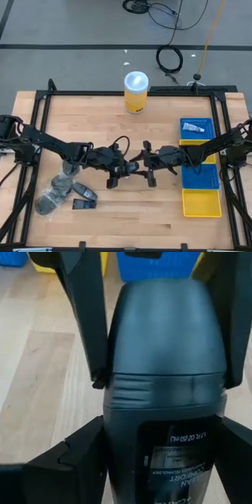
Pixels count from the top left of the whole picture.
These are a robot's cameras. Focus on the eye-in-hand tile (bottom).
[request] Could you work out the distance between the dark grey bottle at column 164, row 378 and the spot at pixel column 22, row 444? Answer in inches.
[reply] Approx. 6.1 in
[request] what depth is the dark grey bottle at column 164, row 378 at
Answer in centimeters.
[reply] Approx. 7.5 cm
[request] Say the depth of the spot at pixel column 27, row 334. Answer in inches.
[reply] Approx. 9.8 in
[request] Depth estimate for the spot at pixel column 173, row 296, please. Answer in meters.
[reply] Approx. 0.078 m
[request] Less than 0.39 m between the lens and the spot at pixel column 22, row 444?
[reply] Yes
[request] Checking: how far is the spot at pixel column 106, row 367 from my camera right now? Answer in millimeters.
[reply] Approx. 82 mm
